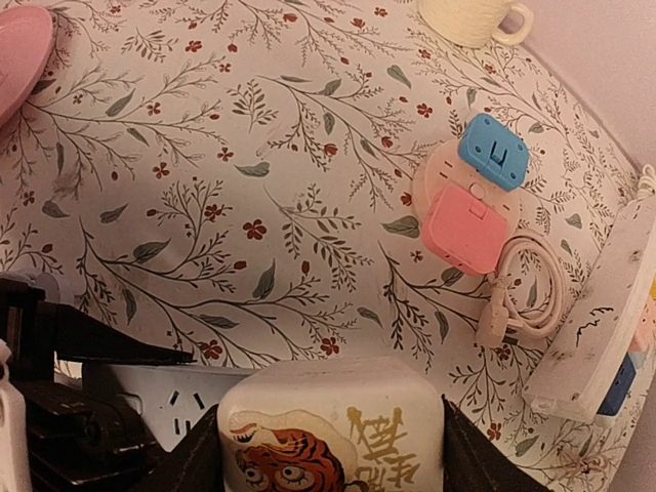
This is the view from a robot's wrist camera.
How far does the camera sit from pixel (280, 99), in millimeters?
290 millimeters.
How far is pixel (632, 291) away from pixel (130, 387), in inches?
Looks like 15.5 inches.
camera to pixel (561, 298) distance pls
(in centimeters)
It's 29.4 centimeters away.
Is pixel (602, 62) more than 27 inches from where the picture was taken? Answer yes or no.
No.
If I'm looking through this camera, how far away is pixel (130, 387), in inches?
Somewhere near 5.5 inches.
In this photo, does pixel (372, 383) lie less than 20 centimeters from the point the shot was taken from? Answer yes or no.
Yes.
